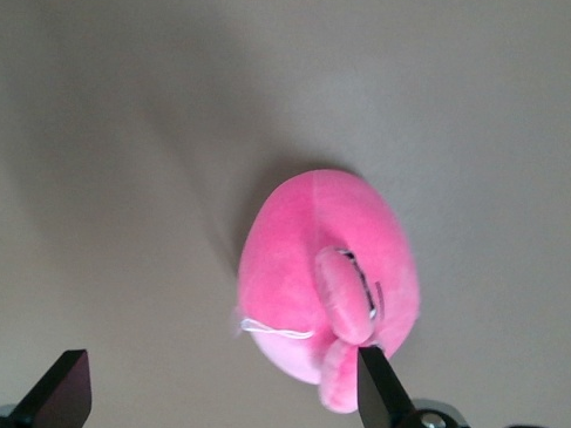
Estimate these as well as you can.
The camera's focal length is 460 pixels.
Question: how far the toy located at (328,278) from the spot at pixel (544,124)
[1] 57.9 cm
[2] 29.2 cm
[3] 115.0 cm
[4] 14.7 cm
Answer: [2] 29.2 cm

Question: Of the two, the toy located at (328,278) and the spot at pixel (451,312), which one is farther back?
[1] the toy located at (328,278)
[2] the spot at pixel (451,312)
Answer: [2] the spot at pixel (451,312)

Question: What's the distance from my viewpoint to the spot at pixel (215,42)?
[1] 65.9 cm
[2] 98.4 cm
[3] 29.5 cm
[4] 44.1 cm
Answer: [4] 44.1 cm

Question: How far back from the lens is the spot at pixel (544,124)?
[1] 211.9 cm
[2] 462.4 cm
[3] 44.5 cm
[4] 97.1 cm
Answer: [3] 44.5 cm

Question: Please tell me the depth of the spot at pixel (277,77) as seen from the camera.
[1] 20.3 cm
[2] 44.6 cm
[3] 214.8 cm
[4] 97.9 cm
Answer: [2] 44.6 cm

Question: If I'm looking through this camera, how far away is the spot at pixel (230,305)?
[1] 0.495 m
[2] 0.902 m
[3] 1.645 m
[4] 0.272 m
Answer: [1] 0.495 m

